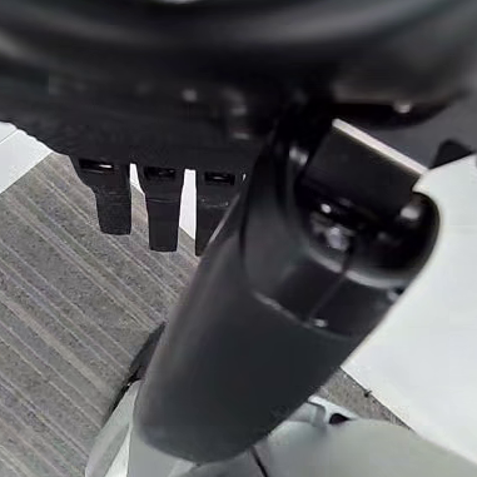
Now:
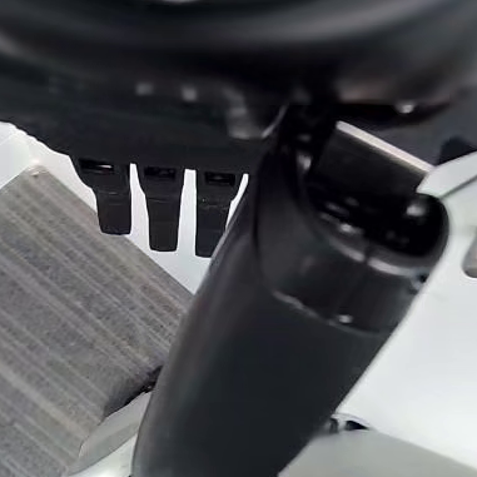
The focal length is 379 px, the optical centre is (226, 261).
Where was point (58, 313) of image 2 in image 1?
[91, 279]
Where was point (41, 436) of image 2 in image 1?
[75, 394]
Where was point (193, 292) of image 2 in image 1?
hidden
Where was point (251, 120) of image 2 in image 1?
on the gripper
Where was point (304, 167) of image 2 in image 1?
on the gripper
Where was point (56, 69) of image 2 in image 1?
on the gripper
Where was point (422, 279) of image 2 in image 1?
on the gripper
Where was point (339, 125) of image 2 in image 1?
on the gripper
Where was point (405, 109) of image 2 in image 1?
on the gripper
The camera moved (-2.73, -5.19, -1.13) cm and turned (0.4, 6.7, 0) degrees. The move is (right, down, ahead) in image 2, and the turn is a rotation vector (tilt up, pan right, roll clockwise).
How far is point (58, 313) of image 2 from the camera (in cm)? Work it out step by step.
Match in image 1: (91, 279)
Lens distortion: small
Corrected for the turn = (91, 279) rotated by (-0.4, -6.7, 0) degrees = (39, 283)
Disparity in y = 283 − 313 = -30 px
Pixels from centre = 283 − 261 = 22 px
Depth = (focal length × move down − pixels from centre × move ahead) / disparity = (379 × (-5.19) − 22 × (-1.13)) / (-30) = (-1967.01 − (-24.86)) / (-30) = -1942.15 / (-30) = 64.7 cm
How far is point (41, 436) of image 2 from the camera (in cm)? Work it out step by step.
Match in image 1: (75, 394)
Lens distortion: small
Corrected for the turn = (75, 394) rotated by (-0.4, -6.7, 0) degrees = (20, 405)
Disparity in y = 405 − 436 = -31 px
Pixels from centre = 405 − 261 = 144 px
Depth = (focal length × move down − pixels from centre × move ahead) / disparity = (379 × (-5.19) − 144 × (-1.13)) / (-31) = (-1967.01 − (-162.72)) / (-31) = -1804.29 / (-31) = 58.2 cm
